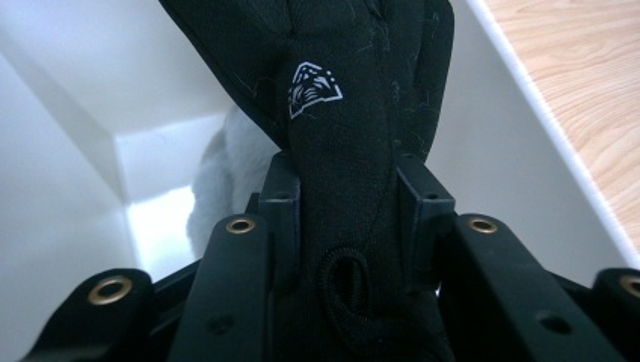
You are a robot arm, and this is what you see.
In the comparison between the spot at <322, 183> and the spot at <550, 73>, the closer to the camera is the spot at <322, 183>.
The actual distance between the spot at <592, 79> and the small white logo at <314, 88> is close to 391 millimetres.
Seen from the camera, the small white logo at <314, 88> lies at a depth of 97 millimetres.
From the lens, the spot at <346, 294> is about 86 millimetres away.
